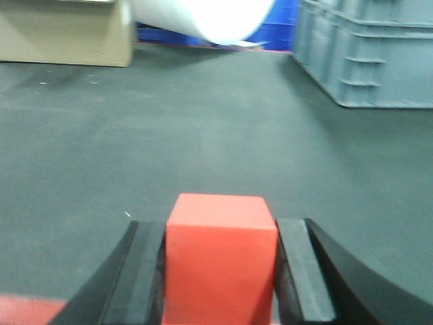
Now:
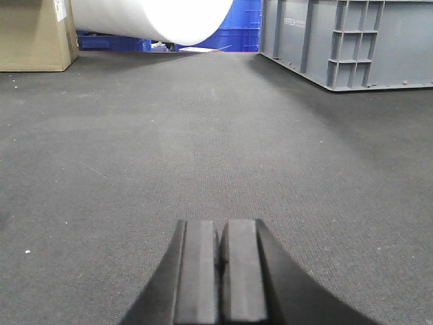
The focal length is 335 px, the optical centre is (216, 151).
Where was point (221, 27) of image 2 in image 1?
[261, 23]
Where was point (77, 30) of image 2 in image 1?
[135, 24]
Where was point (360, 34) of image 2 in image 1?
[371, 63]
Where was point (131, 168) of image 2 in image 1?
[183, 164]
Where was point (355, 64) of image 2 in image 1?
[364, 87]
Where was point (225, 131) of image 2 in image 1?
[250, 139]
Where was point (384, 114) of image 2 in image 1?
[378, 133]
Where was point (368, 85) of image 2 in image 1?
[375, 103]
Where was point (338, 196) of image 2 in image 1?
[317, 199]
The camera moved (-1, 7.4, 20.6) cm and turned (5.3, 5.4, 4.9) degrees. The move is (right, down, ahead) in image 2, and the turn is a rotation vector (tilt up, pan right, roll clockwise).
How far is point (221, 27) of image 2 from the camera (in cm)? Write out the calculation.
Same point in image 1: (261, 23)
Lens distortion: small
Without the rotation = (261, 23) rotated by (-5.3, -5.4, -4.9) degrees = (219, 56)
Parallax in y = 56 − 27 = 29 px
Pixels from centre = 56 − 151 = -95 px
Depth = (focal length × move down − pixels from centre × move ahead) / parallax = (335 × 7.4 − (-95) × 20.6) / 29 = (2479 − (-1957)) / 29 = 4436 / 29 = 153.0 cm
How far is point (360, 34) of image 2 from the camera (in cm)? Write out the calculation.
Same point in image 1: (371, 63)
Lens distortion: small
Without the rotation = (371, 63) rotated by (-5.3, -5.4, -4.9) degrees = (325, 87)
Parallax in y = 87 − 34 = 53 px
Pixels from centre = 87 − 151 = -64 px
Depth = (focal length × move down − pixels from centre × move ahead) / parallax = (335 × 7.4 − (-64) × 20.6) / 53 = (2479 − (-1318.4)) / 53 = 3797.4 / 53 = 71.6 cm
